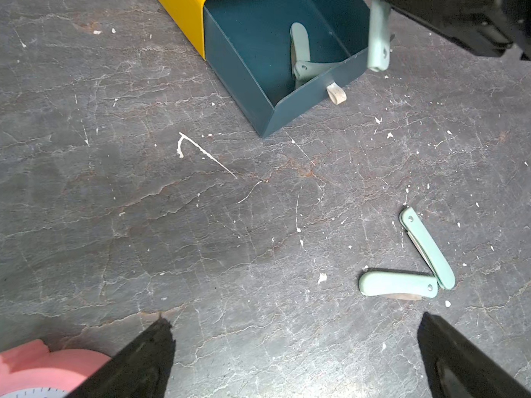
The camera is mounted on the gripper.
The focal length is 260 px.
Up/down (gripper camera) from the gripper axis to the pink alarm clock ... Down
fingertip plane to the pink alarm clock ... 0.024m
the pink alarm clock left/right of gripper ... Left
